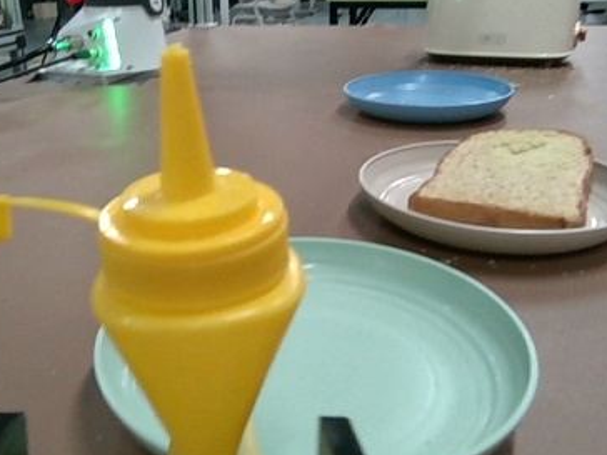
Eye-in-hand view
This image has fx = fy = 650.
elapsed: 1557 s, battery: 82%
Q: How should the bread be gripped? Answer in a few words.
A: Gently, without squashing it.
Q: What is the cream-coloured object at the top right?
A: It looks like a toaster, only partly in view.
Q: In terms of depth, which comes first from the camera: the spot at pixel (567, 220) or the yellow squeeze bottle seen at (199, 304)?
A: yellow squeeze bottle seen at (199, 304)
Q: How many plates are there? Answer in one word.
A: Three
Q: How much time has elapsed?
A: 1557 seconds have elapsed.
